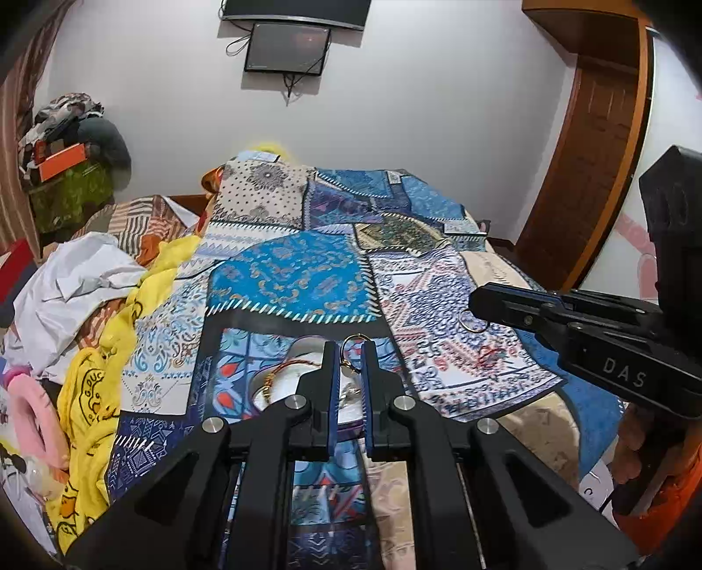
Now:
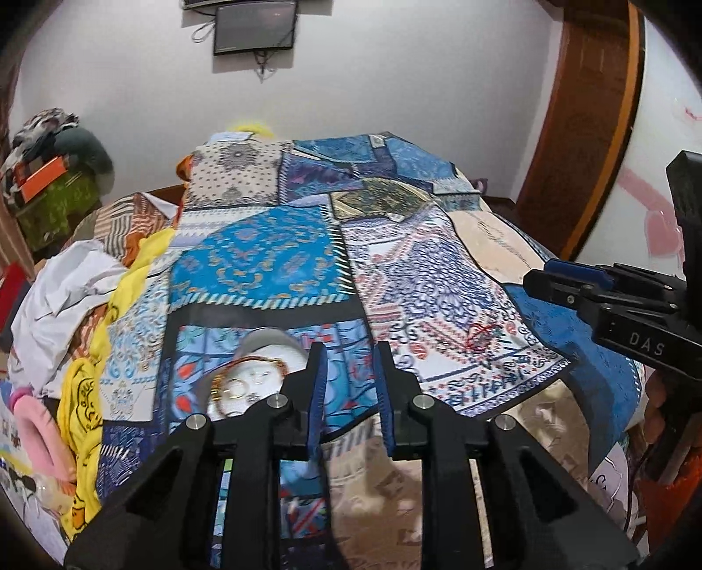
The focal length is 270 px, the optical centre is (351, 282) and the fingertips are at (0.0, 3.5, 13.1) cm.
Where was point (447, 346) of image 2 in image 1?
[463, 362]
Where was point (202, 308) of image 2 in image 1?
[245, 314]
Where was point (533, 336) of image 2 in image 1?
[531, 359]
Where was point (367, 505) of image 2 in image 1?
[404, 488]
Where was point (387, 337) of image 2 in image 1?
[415, 352]
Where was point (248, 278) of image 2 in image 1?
[287, 292]
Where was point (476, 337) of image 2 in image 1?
[486, 357]
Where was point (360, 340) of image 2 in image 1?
[389, 355]
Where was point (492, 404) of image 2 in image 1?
[500, 407]
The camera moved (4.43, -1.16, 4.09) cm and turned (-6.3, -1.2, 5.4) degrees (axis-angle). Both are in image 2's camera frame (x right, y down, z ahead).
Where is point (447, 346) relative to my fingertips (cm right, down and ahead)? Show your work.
Match in image 1: (463, 362)
Lens distortion: too large to triangulate
Depth by eye: about 21.7 cm
Right of the camera: about 8.3 cm
Down from the camera: about 5.5 cm
Offset = (right, down, depth) - fingertips = (8.3, 5.5, 21.7) - (0.0, 3.5, 13.1) = (8.3, 2.0, 8.6) cm
If I closed now, would that point be between the fingertips? no
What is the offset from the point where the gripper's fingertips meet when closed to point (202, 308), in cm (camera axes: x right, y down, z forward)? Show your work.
Match in image 1: (245, 314)
Lens distortion: too large to triangulate
Depth by eye: about 24.7 cm
Right of the camera: about -15.3 cm
Down from the camera: about 2.7 cm
Offset = (right, down, depth) - fingertips = (-15.3, 2.7, 24.7) - (0.0, 3.5, 13.1) = (-15.3, -0.8, 11.6) cm
If I closed now, would that point be between the fingertips? no
